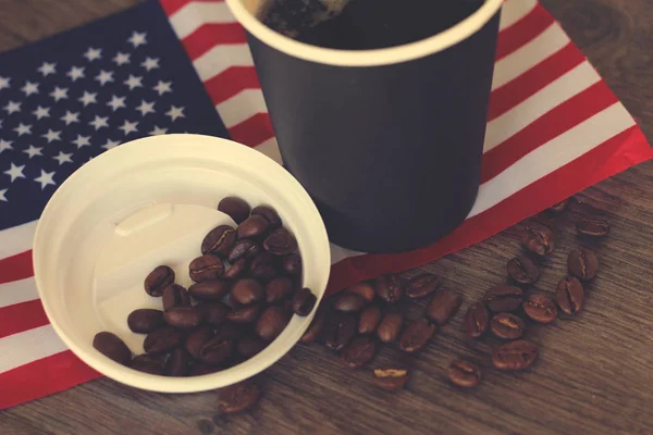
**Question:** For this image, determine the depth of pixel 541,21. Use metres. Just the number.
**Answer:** 0.349

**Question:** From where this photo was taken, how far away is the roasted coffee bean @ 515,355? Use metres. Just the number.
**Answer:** 0.272

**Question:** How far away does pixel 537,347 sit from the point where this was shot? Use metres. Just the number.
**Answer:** 0.275

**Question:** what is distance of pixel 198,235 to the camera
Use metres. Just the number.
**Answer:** 0.294

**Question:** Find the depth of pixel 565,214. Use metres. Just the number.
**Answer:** 0.301

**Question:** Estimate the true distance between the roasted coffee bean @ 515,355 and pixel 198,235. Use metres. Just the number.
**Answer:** 0.091

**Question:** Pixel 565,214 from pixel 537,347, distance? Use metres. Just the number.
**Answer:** 0.045

